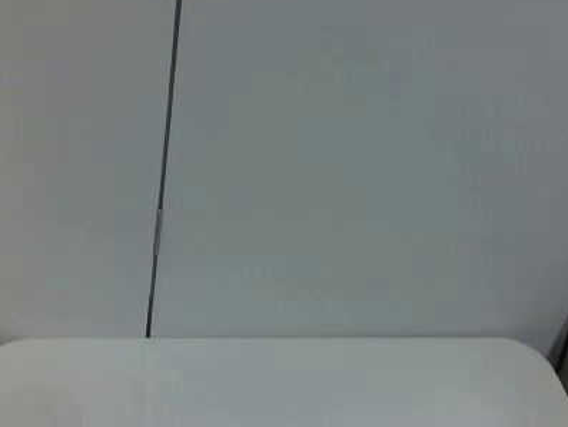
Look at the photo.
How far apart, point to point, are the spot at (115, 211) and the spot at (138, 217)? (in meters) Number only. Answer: 0.018
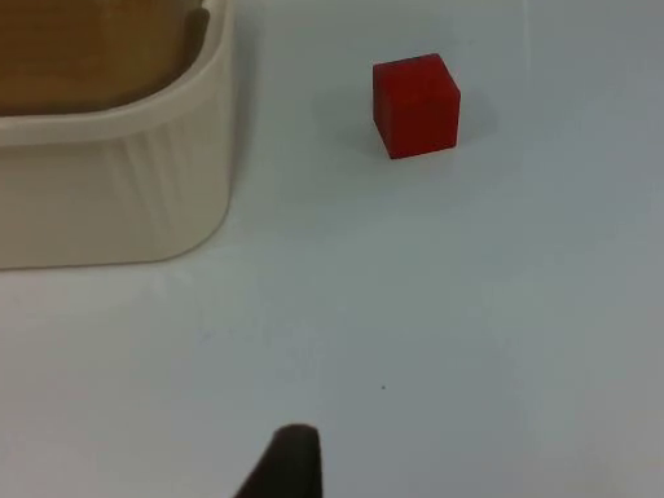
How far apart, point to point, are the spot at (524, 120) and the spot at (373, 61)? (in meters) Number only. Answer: 0.135
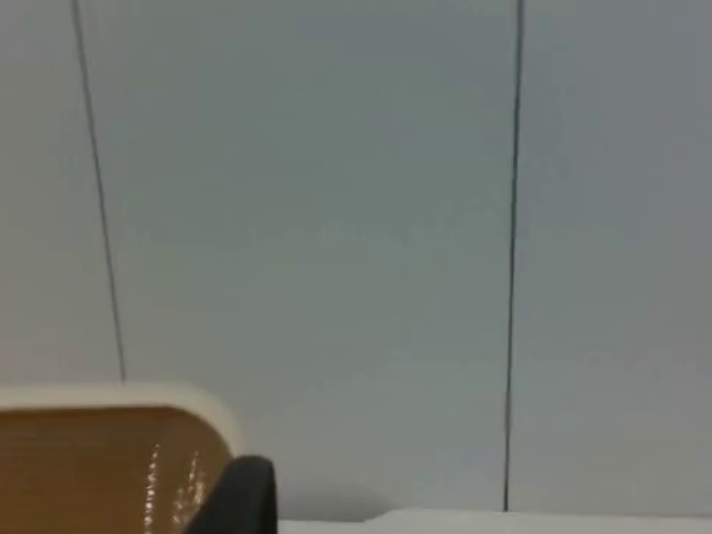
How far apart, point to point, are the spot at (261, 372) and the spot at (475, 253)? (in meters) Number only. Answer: 0.250
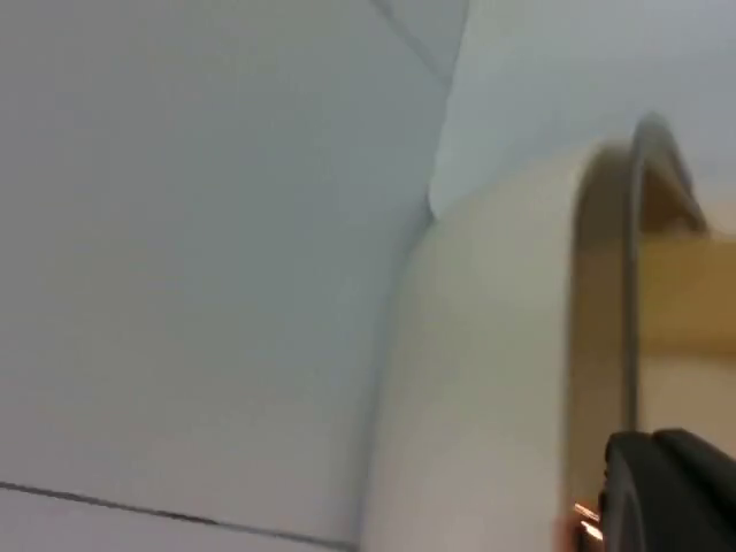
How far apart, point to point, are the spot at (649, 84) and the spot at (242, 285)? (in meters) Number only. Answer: 0.331
